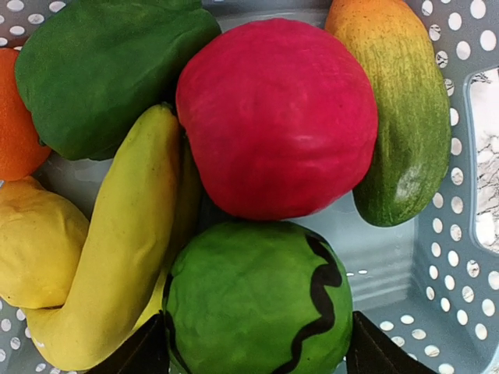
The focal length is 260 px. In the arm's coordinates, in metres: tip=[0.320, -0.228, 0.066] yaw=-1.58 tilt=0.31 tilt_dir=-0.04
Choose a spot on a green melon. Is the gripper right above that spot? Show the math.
Green melon: at (257, 301)
Going straight down, the gripper lands at: (256, 326)
Offset right in the image ≈ 0.001 m
Offset up in the image ≈ 0.024 m
Image right, in the arm's axes = (cos(yaw), sin(yaw)) = (cos(-1.58), sin(-1.58)) = (-0.009, -1.000)
Image up, in the arm's axes = (-sin(yaw), cos(yaw)) = (1.000, -0.009)
Move = offset right × image right + offset up × image up = 0.001 × (-0.009, -1.000) + 0.024 × (1.000, -0.009) = (0.024, -0.001) m
Target = tip + move = (0.320, -0.228) + (0.024, -0.001) = (0.344, -0.229) m
Distance to move = √(0.024² + (-0.001)²) = 0.024 m
Lined up (within 0.02 m)? 0.024 ≥ 0.02, so no
